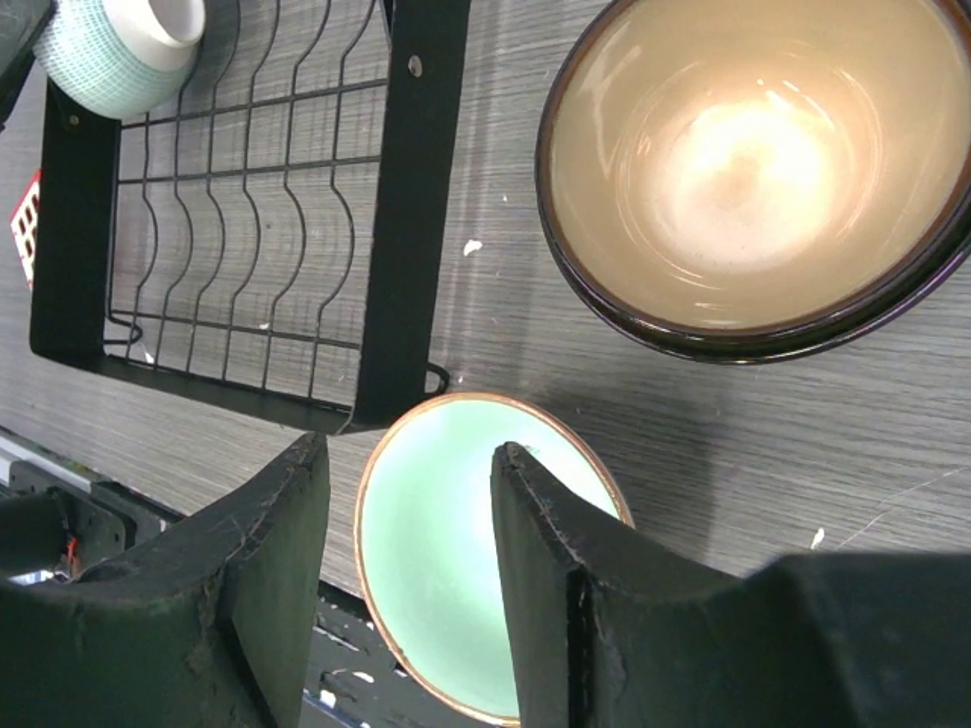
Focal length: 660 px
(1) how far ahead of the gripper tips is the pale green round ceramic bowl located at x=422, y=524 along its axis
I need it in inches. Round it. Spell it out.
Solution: Two inches.
